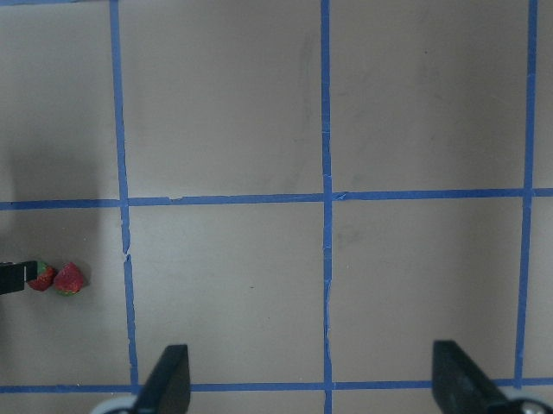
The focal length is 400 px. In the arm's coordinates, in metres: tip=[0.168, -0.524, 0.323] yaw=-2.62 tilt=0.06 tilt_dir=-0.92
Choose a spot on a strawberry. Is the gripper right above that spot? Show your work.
Strawberry: at (43, 282)
Going straight down, the gripper lands at: (293, 245)
Error right in the picture: about -0.290 m
Error up in the picture: about -0.034 m
Picture right, in the arm's axes = (cos(yaw), sin(yaw)) = (cos(-2.62), sin(-2.62)) = (-0.867, -0.498)
Picture up, in the arm's axes = (-sin(yaw), cos(yaw)) = (0.498, -0.867)
Move = error right * picture right + error up * picture up = -0.290 * (-0.867, -0.498) + (-0.034) * (0.498, -0.867) = (0.234, 0.174) m
Target = tip + move = (0.168, -0.524) + (0.234, 0.174) = (0.402, -0.350) m
Distance to move = sqrt(0.234^2 + 0.174^2) = 0.292 m
Lined up (within 0.02 m)? 0.292 >= 0.02, so no
